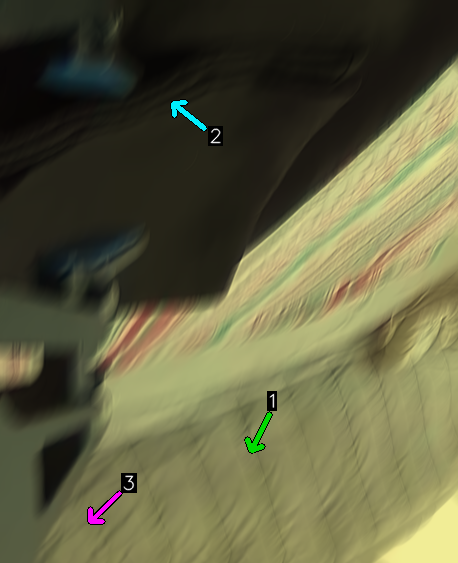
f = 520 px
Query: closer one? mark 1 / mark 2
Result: mark 2
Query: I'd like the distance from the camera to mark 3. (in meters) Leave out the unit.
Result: 0.979
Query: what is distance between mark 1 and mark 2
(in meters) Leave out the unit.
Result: 1.092
